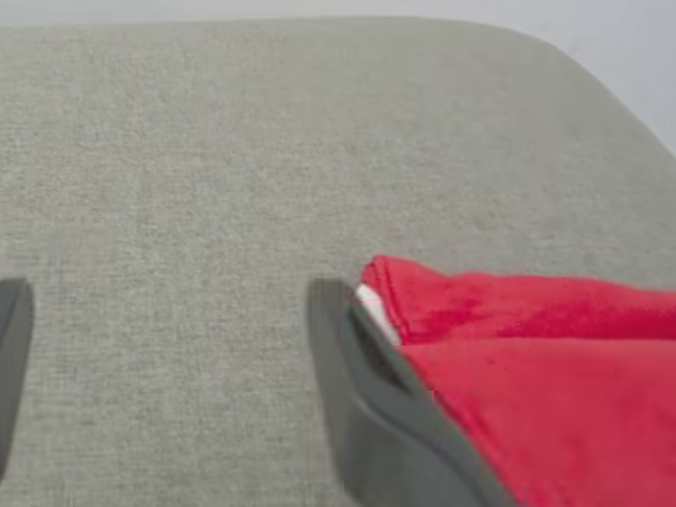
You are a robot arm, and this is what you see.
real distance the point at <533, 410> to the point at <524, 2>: 54.2 cm.
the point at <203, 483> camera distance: 18.9 cm.
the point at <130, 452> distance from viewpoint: 18.9 cm.
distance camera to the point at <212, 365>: 21.6 cm.
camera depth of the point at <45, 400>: 19.2 cm.
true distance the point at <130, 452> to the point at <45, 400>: 3.1 cm.
